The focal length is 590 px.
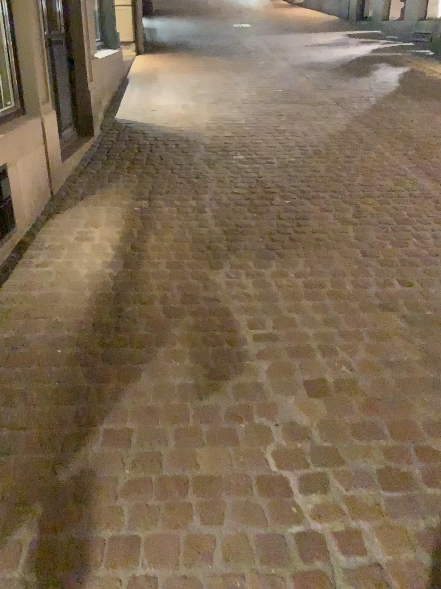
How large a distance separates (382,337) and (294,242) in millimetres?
931

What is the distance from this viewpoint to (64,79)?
4265mm

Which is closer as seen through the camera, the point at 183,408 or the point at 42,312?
the point at 183,408

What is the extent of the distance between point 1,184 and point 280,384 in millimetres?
1635

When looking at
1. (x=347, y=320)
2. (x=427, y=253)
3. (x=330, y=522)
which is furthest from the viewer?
(x=427, y=253)

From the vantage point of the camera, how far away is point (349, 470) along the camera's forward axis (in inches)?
66.8

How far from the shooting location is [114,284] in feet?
8.70

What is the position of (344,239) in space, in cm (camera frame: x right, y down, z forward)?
(66, -29, 314)

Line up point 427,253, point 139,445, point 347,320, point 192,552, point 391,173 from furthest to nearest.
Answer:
point 391,173 → point 427,253 → point 347,320 → point 139,445 → point 192,552

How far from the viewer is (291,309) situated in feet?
8.18

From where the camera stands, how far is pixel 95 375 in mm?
2060

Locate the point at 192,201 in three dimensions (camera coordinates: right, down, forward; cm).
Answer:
(-17, -57, 360)

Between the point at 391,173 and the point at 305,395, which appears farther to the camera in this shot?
the point at 391,173

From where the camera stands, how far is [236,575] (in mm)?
1385

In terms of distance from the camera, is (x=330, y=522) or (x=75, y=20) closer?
(x=330, y=522)

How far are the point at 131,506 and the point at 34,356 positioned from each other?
0.82m

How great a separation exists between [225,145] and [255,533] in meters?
3.65

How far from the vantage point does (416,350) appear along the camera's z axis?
224cm

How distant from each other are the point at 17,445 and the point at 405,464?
1148 mm

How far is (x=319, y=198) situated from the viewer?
3.69 meters

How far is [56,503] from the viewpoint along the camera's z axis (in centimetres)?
155

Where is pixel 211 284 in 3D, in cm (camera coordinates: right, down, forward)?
(-4, -5, 268)

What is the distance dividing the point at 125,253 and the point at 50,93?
176cm
